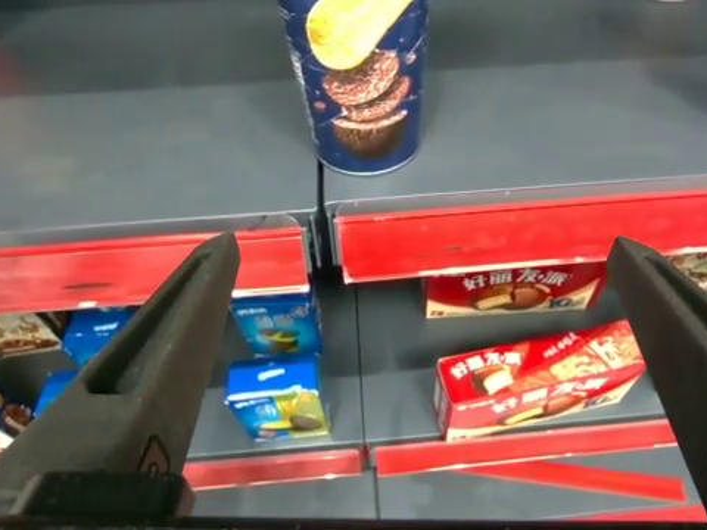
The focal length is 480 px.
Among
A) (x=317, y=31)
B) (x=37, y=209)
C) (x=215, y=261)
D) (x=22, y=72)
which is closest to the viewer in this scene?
(x=215, y=261)

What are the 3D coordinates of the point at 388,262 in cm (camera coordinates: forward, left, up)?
(28.3, -2.1, 0.1)

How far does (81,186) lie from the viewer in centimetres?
29.6

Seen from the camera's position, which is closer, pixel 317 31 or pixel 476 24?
pixel 317 31

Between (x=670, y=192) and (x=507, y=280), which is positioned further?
(x=507, y=280)

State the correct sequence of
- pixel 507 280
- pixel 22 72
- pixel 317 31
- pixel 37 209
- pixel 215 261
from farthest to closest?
pixel 507 280
pixel 22 72
pixel 37 209
pixel 317 31
pixel 215 261

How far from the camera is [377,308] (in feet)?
2.237

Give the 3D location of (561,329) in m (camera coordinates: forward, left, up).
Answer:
(0.633, -0.283, -0.087)

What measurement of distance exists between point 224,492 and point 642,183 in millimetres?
557

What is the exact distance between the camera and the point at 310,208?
0.894 ft

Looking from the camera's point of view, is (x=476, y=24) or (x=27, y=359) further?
(x=27, y=359)

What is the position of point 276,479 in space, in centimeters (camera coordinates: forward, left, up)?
(57.8, 8.9, -25.2)

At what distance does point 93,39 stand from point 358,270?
1.018 ft

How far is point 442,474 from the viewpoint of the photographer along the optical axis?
581mm

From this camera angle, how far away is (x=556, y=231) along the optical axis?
27.6 centimetres

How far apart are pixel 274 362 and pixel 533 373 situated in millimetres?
272

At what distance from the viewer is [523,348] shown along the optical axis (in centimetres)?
51.5

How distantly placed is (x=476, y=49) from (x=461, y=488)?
48.7 centimetres

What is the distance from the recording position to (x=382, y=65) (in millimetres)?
235

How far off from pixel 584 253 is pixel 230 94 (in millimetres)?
259

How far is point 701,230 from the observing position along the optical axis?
271 millimetres

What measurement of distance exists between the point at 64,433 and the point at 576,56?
38.5 cm

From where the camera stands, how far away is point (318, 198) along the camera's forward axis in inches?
11.02
